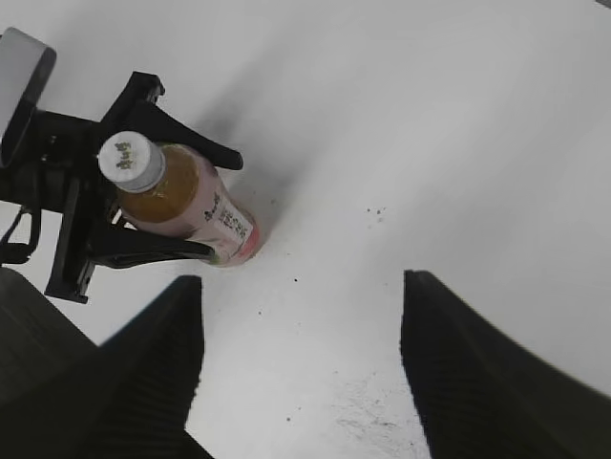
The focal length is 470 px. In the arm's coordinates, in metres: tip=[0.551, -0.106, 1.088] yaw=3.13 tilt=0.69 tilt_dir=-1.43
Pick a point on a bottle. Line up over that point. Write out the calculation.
Bottle: at (196, 196)
Spot straight below the gripper: (339, 326)
Error right in the image: about -0.079 m
Error up in the image: about 0.075 m
Image right, in the arm's axes = (cos(yaw), sin(yaw)) = (cos(3.13), sin(3.13)) = (-1.000, 0.012)
Image up, in the arm's axes = (-sin(yaw), cos(yaw)) = (-0.012, -1.000)
Move = error right * image right + error up * image up = -0.079 * (-1.000, 0.012) + 0.075 * (-0.012, -1.000) = (0.078, -0.076) m
New position = tip + move = (0.551, -0.106) + (0.078, -0.076) = (0.629, -0.182) m
Distance to move = sqrt(0.078^2 + (-0.076)^2) = 0.109 m
Lined up to begin with (within 0.02 m)? 0.109 >= 0.02, so no
